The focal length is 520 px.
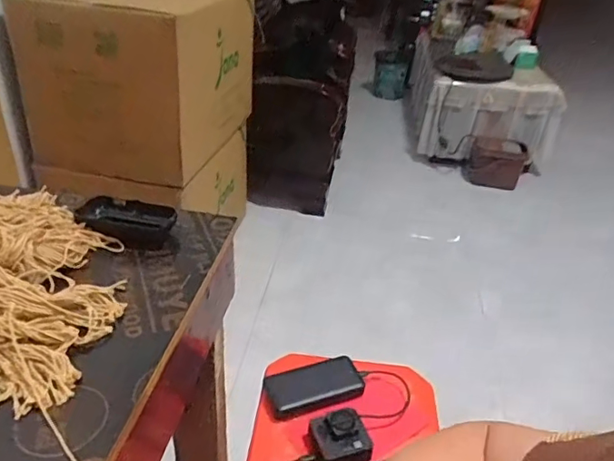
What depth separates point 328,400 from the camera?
33.23 inches

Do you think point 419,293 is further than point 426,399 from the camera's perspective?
Yes

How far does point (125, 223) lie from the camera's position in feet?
1.939

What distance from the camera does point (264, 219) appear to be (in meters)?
2.343

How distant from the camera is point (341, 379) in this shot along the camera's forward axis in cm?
87.1

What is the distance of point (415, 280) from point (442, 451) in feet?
6.239

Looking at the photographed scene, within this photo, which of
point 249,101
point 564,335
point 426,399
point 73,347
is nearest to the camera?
point 73,347

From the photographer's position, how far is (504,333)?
230.5 centimetres

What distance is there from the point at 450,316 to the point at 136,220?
1891mm

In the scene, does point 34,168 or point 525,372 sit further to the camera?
point 525,372

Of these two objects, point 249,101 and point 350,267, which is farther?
point 350,267

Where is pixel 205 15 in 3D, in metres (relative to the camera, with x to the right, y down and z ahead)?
(-0.267, -0.566, 1.377)

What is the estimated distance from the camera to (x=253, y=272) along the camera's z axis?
2.247 metres

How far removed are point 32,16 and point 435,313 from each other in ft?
5.876

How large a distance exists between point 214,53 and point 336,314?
108.6 cm

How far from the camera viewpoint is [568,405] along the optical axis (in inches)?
90.16

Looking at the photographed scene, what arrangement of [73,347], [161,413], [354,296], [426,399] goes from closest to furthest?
[73,347] < [161,413] < [426,399] < [354,296]

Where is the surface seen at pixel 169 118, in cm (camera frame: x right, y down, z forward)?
(-36.8, -30.0, 139.8)

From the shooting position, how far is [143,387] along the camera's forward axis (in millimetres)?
422

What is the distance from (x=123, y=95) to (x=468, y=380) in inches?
69.85

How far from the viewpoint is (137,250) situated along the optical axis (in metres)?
0.570

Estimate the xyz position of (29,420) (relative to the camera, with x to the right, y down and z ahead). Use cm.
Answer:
(-20.3, 13.9, 38.2)

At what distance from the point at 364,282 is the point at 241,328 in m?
0.691
